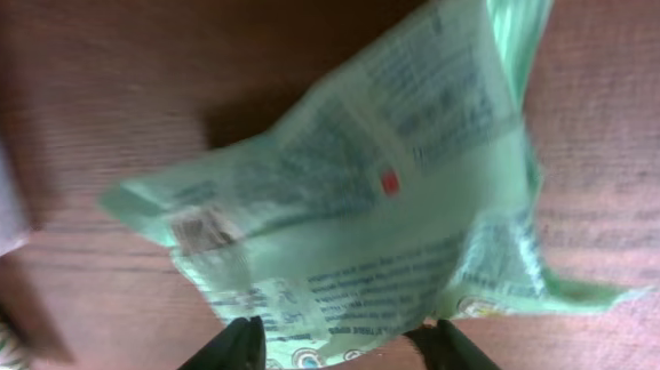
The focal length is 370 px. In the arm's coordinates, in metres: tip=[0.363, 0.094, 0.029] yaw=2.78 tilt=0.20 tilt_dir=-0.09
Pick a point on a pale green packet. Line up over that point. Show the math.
Pale green packet: at (343, 227)
Spot straight below the gripper: (341, 317)
Offset right in the image: about 0.000 m
Offset up in the image: about 0.026 m
Image right, in the arm's axes = (cos(yaw), sin(yaw)) = (cos(2.78), sin(2.78)) = (-0.935, 0.354)
Image up, in the arm's axes = (-sin(yaw), cos(yaw)) = (-0.354, -0.935)
Move = offset right * image right + offset up * image up = 0.000 * (-0.935, 0.354) + 0.026 * (-0.354, -0.935) = (-0.009, -0.024) m
New position = tip + move = (0.363, 0.094) + (-0.009, -0.024) = (0.354, 0.070) m
Length of the move = sqrt((-0.009)^2 + (-0.024)^2) = 0.026 m
Already lined up (within 0.02 m)? 0.026 >= 0.02, so no
